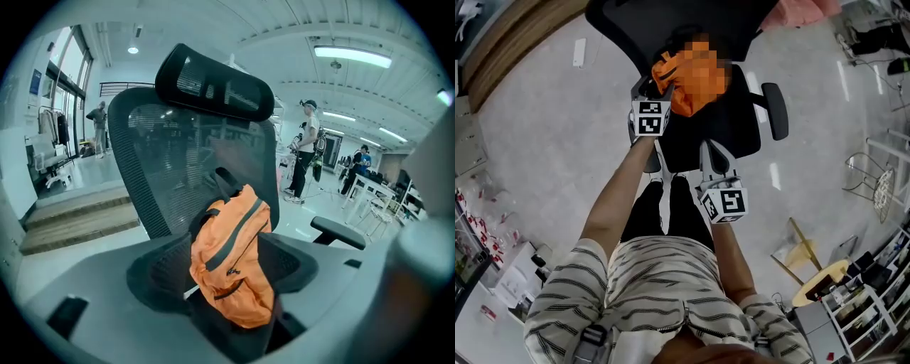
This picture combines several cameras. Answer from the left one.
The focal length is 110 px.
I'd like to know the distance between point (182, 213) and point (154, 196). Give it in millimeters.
69

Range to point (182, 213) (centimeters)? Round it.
22

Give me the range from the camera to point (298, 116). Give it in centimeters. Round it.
381

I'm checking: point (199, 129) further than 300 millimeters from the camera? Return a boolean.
false

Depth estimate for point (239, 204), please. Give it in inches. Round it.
7

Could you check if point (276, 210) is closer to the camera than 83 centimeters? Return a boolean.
true

